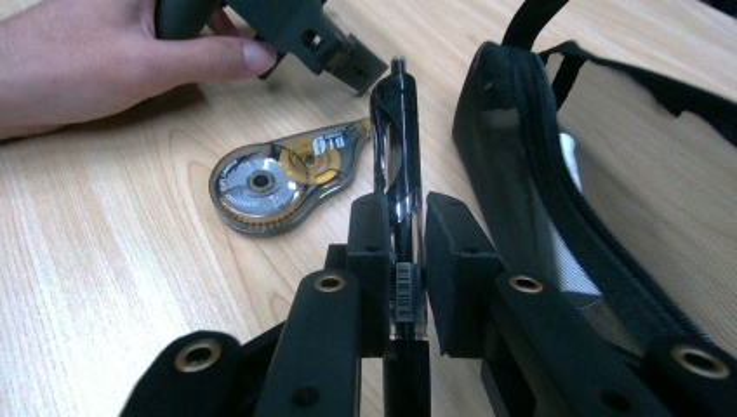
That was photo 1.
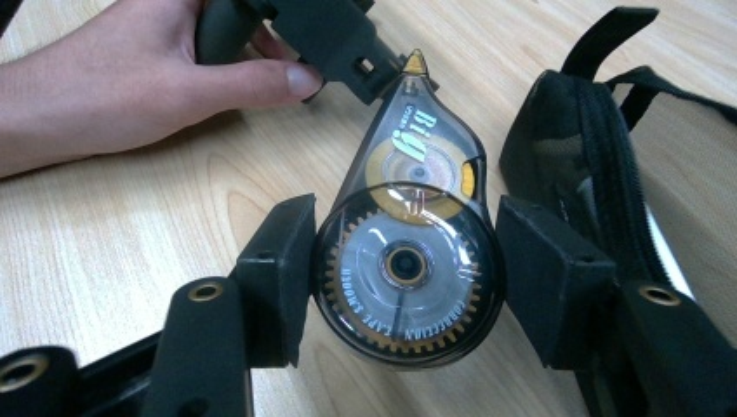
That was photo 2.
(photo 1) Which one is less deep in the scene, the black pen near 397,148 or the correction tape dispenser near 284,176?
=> The black pen.
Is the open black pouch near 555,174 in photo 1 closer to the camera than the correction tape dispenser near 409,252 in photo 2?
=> Nope.
